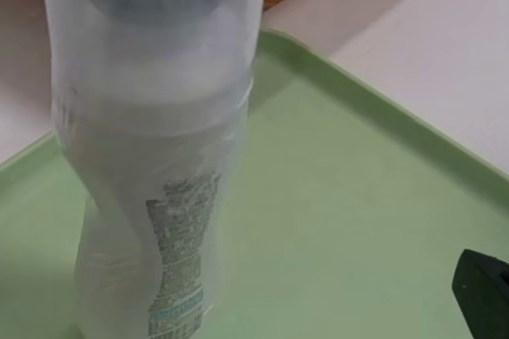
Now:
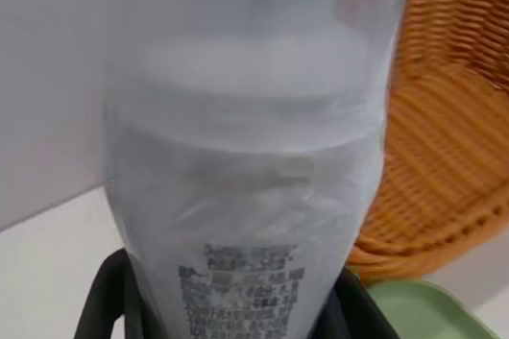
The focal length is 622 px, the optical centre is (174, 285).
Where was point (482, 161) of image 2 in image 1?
out of view
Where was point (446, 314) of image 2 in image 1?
[293, 66]
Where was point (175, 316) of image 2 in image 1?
moved
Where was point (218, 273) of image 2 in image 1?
moved
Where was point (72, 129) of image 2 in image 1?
out of view
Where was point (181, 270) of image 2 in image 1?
moved
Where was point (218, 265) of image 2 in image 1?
moved
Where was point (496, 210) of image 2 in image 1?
out of view
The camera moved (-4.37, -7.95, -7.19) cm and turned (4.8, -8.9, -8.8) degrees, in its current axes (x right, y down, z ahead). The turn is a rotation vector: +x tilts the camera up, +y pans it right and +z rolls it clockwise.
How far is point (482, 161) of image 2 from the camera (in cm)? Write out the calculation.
In image 1: out of view, so can't triangulate
Estimated depth ≈ 42.0 cm
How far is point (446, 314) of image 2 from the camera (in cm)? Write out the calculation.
In image 1: (293, 66)
Lens distortion: small
With the camera's turn undone = (293, 66) rotated by (-4.8, 8.9, 8.8) degrees = (422, 143)
Disparity in y = 143 − 314 = -171 px
Pixels from centre = 143 − 285 = -142 px
Depth = (focal length × move down − pixels from centre × move ahead) ÷ disparity = (622 × (-7.95) − (-142) × (-7.19)) ÷ (-171) = (-4944.9 − 1020.98) ÷ (-171) = -5965.88 ÷ (-171) = 34.9 cm
